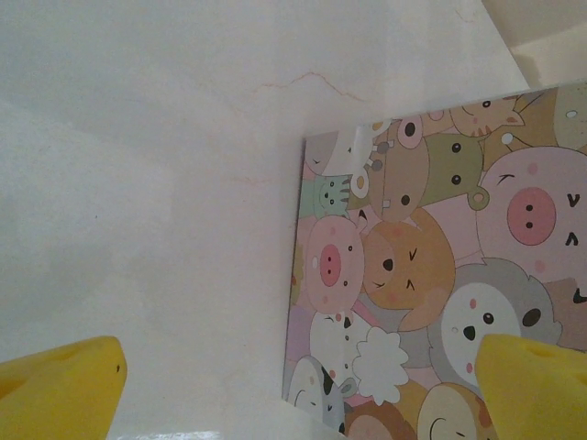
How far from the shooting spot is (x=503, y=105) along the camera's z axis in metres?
0.17

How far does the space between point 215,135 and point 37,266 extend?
0.410 ft

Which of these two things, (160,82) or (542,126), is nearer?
(542,126)

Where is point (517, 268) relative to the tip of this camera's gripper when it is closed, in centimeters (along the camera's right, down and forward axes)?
(9.8, -1.3, 6.6)

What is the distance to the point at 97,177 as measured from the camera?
192mm

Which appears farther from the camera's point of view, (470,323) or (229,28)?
(229,28)

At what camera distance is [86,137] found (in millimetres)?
188

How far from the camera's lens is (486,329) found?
0.17 meters

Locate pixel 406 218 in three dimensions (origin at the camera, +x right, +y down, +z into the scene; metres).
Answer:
(0.064, 0.000, 0.204)

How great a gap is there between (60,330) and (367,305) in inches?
6.62

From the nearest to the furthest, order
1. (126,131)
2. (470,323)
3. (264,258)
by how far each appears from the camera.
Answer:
(470,323) < (126,131) < (264,258)

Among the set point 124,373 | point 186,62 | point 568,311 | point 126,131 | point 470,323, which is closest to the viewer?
point 124,373

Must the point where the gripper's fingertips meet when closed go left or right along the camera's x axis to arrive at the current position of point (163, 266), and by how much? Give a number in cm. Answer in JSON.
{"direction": "left", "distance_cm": 7.9}

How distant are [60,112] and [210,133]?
0.08 m

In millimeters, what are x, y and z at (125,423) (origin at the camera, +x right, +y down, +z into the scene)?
(-95, 115, 201)

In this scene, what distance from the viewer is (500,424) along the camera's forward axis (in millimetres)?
85

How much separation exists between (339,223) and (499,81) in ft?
1.54

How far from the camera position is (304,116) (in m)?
0.29

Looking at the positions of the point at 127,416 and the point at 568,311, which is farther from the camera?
the point at 127,416

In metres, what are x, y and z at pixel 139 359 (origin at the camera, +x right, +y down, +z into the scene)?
(-0.089, 0.081, 0.206)

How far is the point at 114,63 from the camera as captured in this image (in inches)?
7.72

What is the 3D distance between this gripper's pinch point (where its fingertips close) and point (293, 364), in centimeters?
19.6

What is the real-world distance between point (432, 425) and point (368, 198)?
0.430ft

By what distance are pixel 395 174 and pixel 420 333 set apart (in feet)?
0.30

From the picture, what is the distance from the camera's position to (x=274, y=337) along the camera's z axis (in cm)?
27.0

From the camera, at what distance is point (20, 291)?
0.558 feet

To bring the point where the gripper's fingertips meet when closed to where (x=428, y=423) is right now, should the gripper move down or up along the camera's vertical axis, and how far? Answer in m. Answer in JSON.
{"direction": "down", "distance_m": 0.074}
